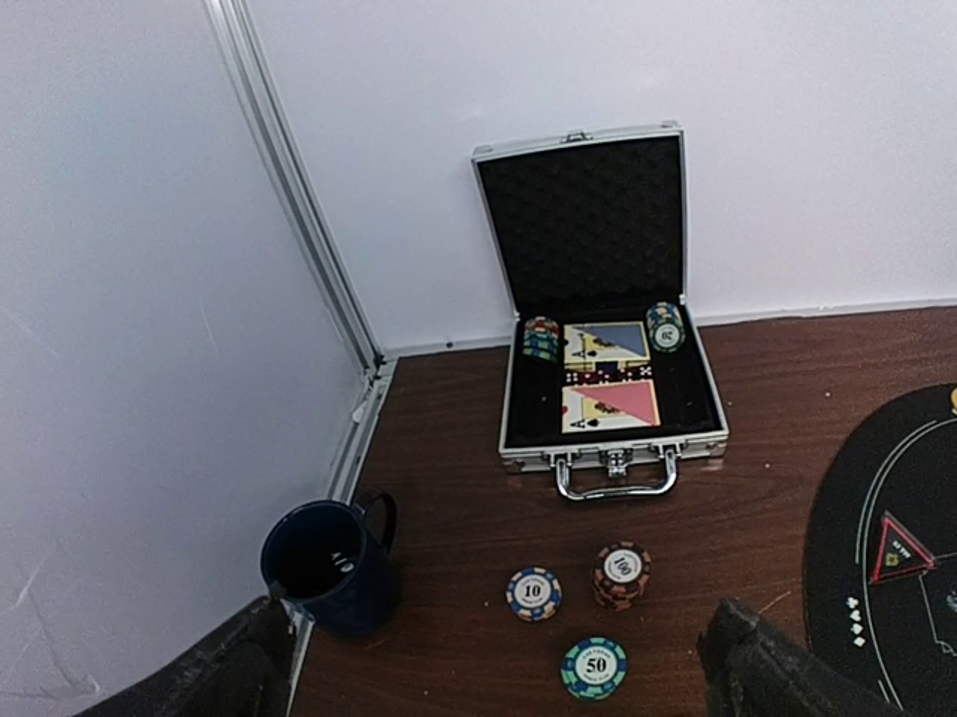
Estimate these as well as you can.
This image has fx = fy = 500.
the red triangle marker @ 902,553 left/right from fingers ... right by 33.0 cm
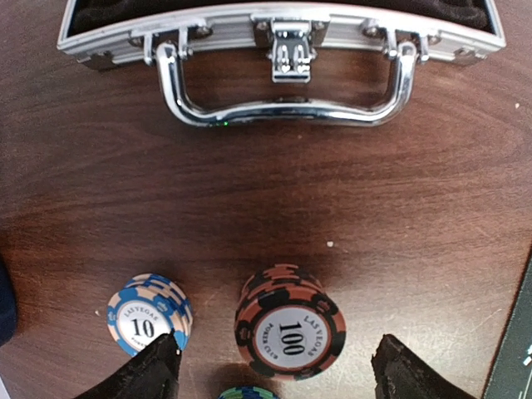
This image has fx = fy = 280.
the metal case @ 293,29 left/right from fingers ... right by 0.6 cm
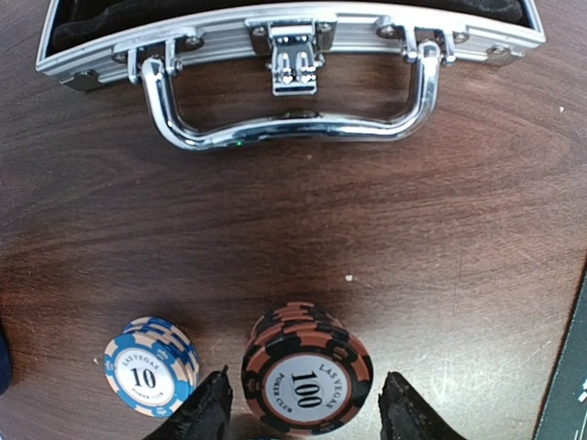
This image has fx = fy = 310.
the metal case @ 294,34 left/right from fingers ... left by 0.4 cm
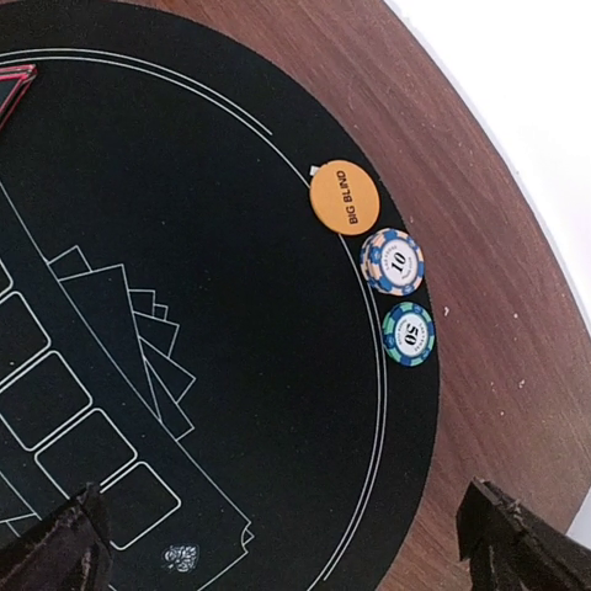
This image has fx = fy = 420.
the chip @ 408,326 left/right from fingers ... right by 7.8 cm
